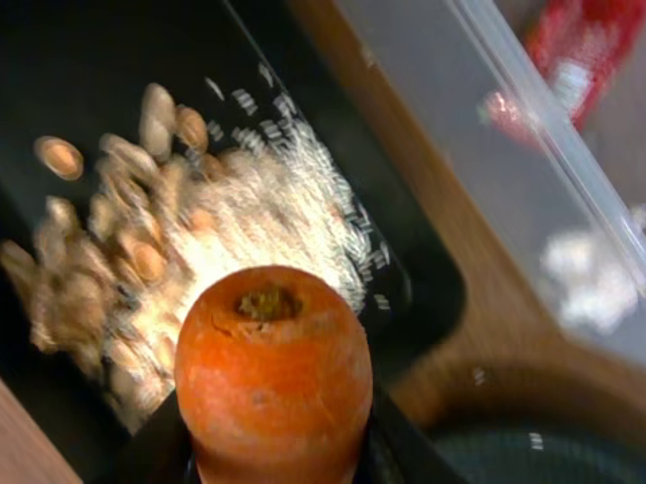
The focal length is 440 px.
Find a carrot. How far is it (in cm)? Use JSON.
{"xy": [271, 370], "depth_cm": 6.5}
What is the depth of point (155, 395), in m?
0.22
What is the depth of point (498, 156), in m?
0.25
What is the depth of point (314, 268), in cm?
22.8
